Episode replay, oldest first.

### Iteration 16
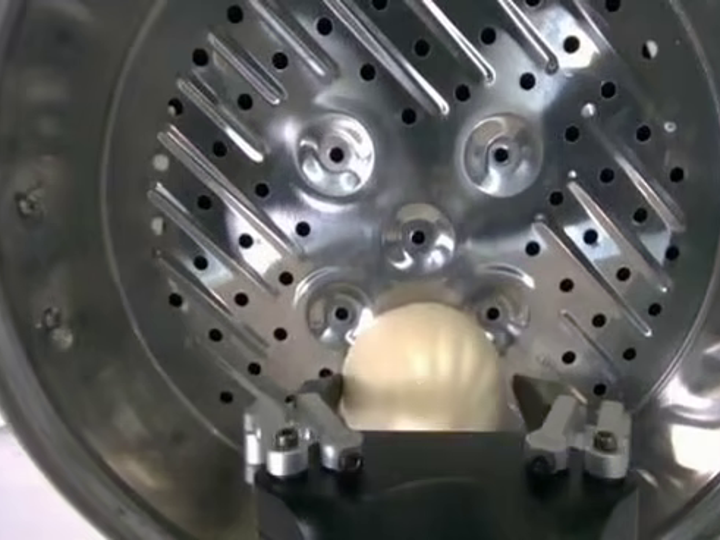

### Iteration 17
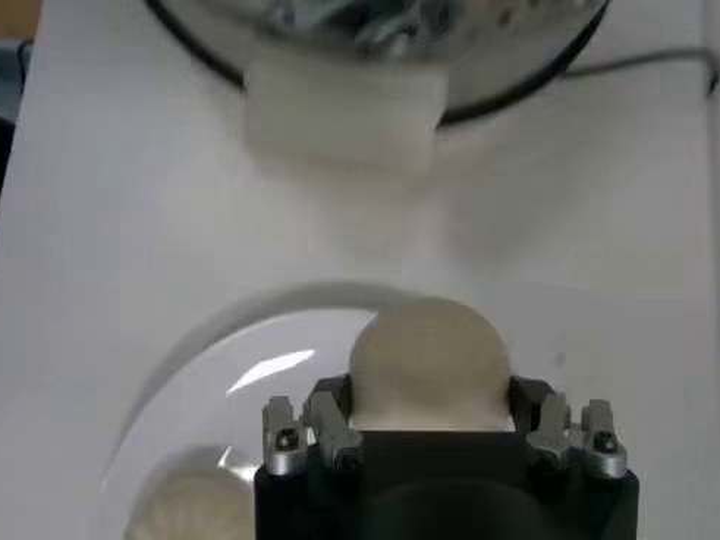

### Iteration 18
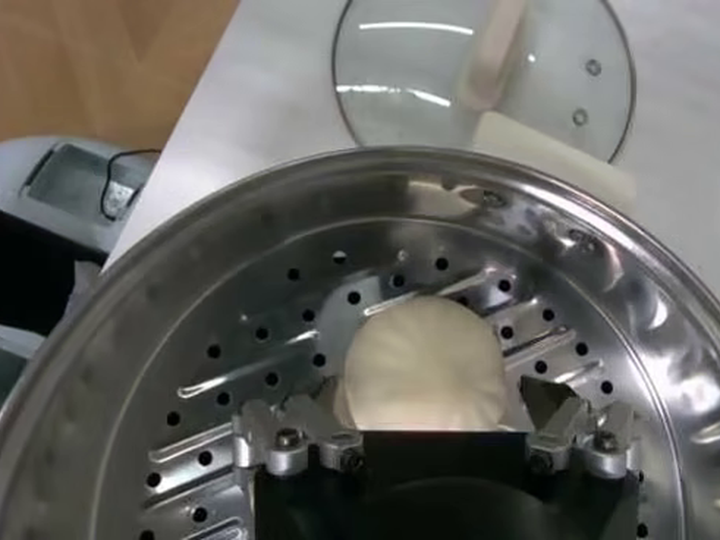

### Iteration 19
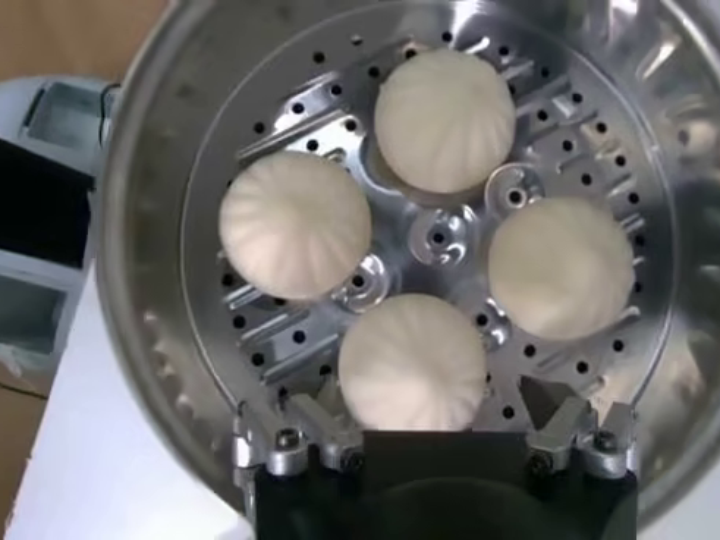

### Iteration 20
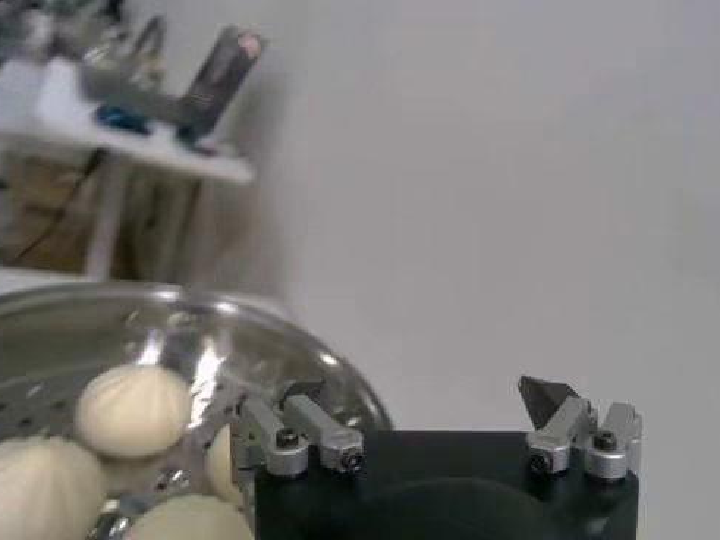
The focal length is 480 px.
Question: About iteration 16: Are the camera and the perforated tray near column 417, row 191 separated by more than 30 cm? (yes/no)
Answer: No

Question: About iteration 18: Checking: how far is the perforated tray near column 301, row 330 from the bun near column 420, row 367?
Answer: Around 7.5 cm

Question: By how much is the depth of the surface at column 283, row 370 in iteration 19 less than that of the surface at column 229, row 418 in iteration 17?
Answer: 9.5 cm

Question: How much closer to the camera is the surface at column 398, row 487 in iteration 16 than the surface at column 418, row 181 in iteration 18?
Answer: 6.8 cm

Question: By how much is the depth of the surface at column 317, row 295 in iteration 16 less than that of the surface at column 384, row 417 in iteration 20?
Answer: 13.4 cm

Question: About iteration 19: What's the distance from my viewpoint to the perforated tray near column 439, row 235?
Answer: Around 27.4 cm

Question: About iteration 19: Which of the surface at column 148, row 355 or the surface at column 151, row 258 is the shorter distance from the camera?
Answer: The surface at column 148, row 355

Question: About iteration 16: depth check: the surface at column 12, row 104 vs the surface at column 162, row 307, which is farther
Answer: The surface at column 162, row 307

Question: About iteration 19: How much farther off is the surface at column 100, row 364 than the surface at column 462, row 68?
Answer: Around 18.2 cm

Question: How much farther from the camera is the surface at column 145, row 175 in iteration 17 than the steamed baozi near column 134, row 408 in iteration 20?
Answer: 6.1 cm

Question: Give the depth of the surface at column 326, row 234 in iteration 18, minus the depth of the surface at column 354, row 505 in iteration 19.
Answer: 12.6 cm

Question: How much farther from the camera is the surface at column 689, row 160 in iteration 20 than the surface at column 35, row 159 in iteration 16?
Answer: 19.8 cm

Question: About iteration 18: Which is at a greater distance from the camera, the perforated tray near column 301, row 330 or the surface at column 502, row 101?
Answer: The surface at column 502, row 101

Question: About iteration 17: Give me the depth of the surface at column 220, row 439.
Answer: Around 36.4 cm

